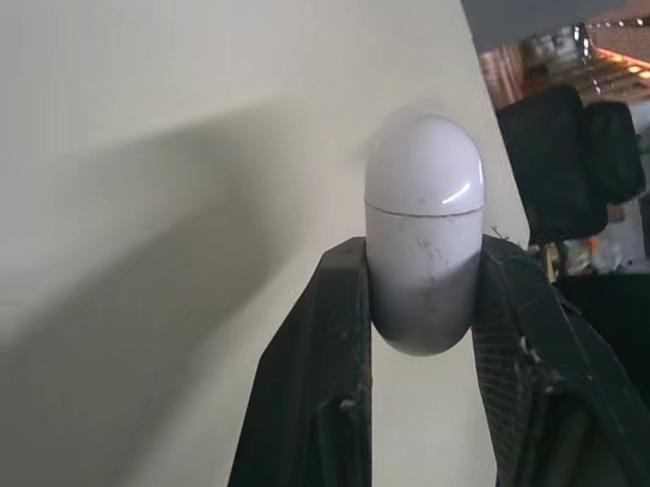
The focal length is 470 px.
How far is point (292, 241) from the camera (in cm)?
14.2
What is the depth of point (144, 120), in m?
0.10
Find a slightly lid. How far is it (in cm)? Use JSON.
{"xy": [424, 163], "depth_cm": 7.5}
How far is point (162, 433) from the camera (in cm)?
9.0
